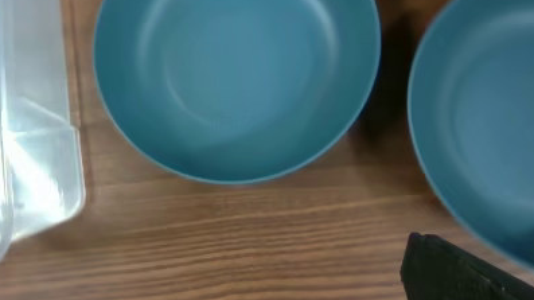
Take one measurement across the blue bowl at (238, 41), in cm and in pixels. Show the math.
Real span ≈ 20.1 cm
Edge pixels: (94, 46), (378, 46)
Span in the image = 378 - 94 = 284 px
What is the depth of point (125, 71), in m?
0.337
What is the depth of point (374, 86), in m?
0.329
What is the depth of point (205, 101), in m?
0.347
